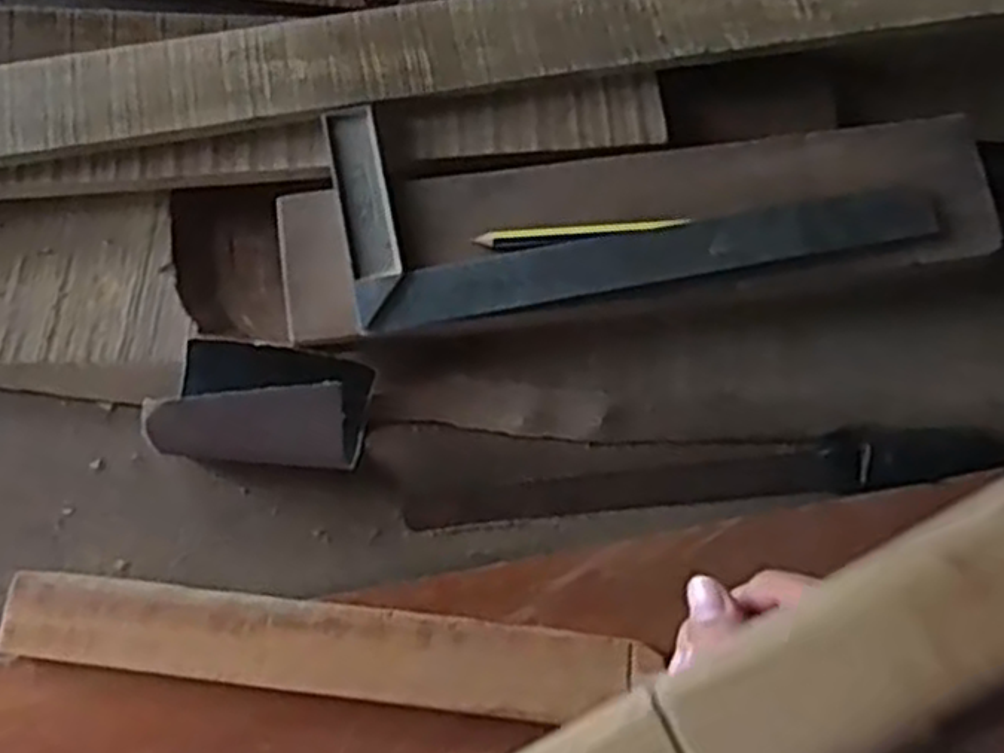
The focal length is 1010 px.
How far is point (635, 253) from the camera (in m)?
0.512
